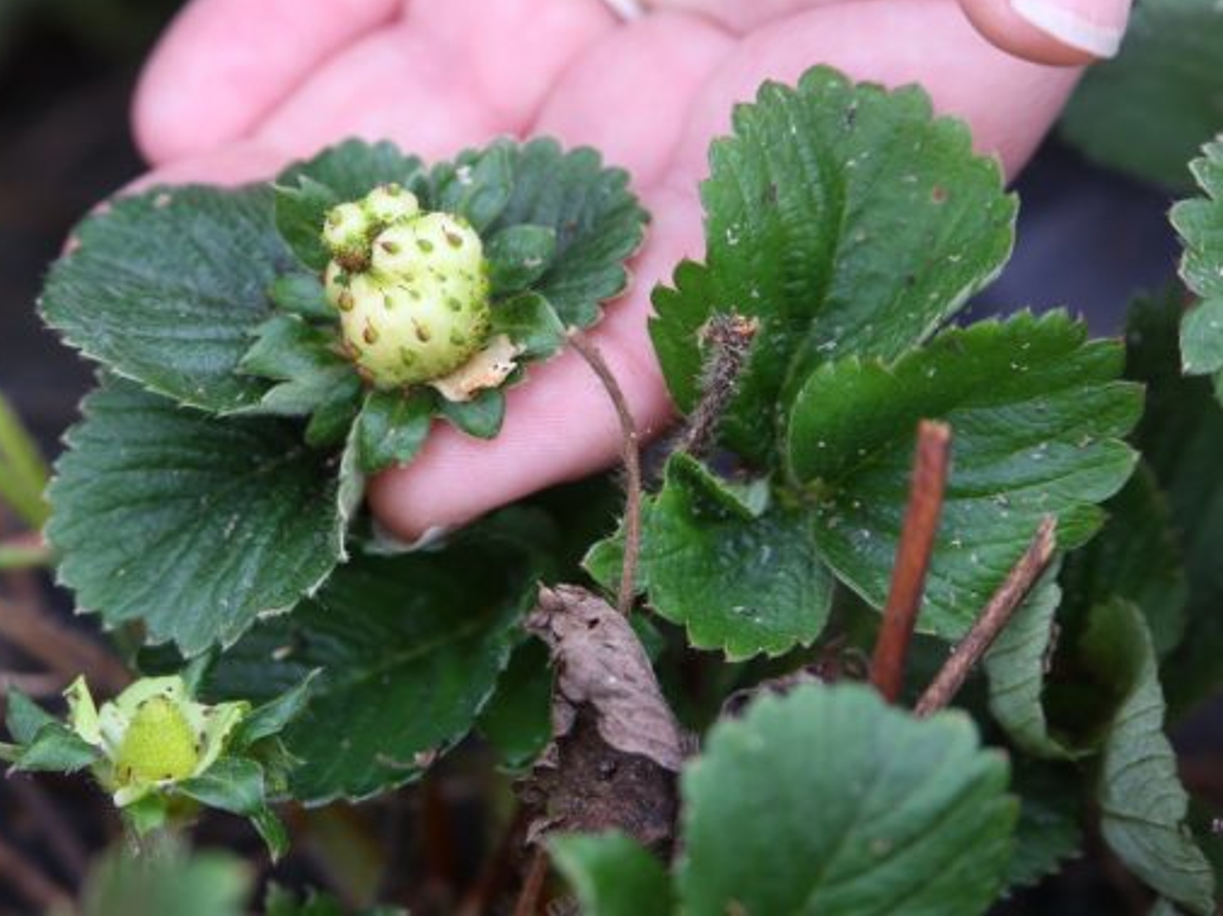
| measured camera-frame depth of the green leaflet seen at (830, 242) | 29.5 centimetres |
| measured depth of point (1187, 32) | 33.1 centimetres |
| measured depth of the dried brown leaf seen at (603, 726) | 27.0 centimetres |
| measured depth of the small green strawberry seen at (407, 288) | 28.3 centimetres |
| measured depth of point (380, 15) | 38.5 centimetres |
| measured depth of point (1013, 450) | 28.2 centimetres |
